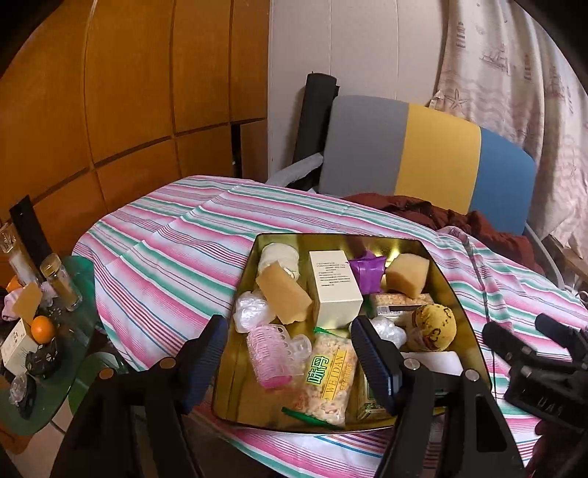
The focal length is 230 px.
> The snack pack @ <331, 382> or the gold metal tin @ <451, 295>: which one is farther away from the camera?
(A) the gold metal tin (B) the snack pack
A
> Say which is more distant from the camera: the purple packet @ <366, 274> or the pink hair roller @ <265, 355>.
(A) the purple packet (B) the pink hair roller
A
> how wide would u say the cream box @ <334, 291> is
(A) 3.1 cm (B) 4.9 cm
B
